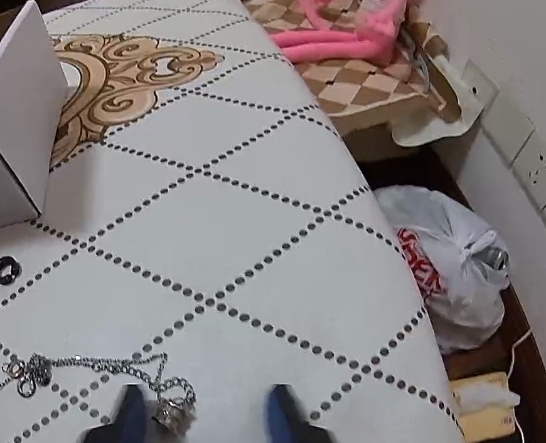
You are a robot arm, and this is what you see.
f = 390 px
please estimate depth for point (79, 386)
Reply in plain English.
Roughly 11.8 centimeters.
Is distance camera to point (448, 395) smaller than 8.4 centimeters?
no
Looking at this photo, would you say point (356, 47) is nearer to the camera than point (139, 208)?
no
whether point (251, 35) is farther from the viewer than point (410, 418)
yes
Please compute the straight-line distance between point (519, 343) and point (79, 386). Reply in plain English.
Roughly 66.7 centimeters.
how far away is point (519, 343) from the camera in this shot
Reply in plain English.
Estimated at 54.1 centimeters.
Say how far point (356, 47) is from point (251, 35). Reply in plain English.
Looks like 47.3 centimeters.
